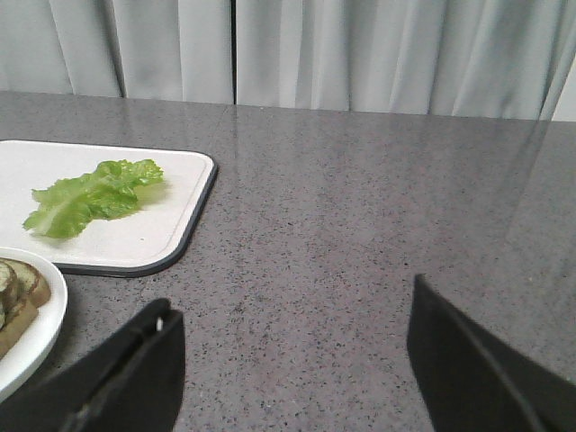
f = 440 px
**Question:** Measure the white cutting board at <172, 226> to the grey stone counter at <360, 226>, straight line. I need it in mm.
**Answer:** Roughly 198 mm.

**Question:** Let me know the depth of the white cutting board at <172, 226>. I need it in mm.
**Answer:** Roughly 452 mm.

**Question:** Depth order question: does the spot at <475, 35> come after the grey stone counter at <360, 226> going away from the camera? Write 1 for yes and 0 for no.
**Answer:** 1

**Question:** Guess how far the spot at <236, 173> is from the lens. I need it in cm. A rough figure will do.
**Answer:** Roughly 57 cm.

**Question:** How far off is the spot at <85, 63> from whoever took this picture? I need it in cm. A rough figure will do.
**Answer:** Roughly 75 cm.

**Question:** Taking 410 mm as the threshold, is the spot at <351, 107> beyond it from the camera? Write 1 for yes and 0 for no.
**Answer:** 1

